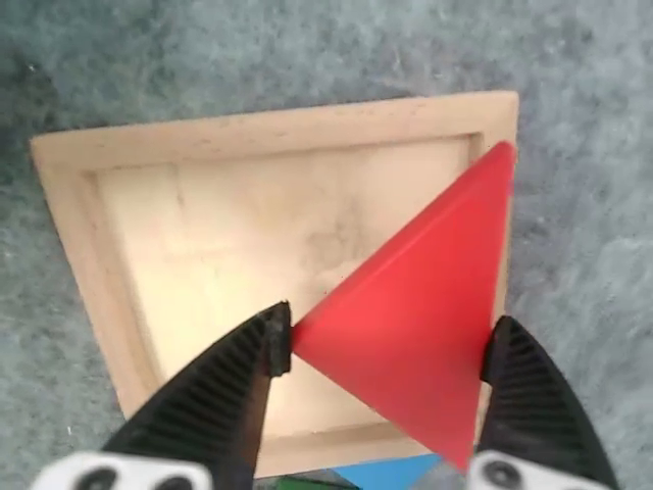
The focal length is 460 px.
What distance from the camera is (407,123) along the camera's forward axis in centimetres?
12.1

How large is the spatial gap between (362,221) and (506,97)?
5.1 cm

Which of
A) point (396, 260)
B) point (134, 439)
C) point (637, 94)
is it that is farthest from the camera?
point (637, 94)

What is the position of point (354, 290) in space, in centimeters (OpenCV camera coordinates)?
(0.8, 1.2, 10.7)

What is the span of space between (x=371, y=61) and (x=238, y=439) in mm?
98

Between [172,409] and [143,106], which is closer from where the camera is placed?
[172,409]

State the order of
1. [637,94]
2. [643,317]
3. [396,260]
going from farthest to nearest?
1. [643,317]
2. [637,94]
3. [396,260]

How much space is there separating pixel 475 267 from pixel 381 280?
22 millimetres

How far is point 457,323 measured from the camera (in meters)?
0.110

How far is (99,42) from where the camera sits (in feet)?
0.379

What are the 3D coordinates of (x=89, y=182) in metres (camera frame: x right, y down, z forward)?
(-0.060, -0.015, 0.121)

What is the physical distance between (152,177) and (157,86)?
0.080ft

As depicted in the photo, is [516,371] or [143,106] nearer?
[516,371]

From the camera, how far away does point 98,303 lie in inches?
5.11

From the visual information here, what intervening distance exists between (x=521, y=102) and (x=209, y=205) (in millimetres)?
93

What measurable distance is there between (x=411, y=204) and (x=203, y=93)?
2.61 inches

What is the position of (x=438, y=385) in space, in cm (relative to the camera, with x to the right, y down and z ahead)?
(2.9, 3.6, 11.6)

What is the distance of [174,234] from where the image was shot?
0.444 feet

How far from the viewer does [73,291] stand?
0.454 feet

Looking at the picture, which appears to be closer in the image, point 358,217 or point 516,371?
point 516,371

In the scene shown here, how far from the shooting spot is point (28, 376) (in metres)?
0.147

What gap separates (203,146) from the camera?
11.8 centimetres

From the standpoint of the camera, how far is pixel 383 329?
4.33 inches
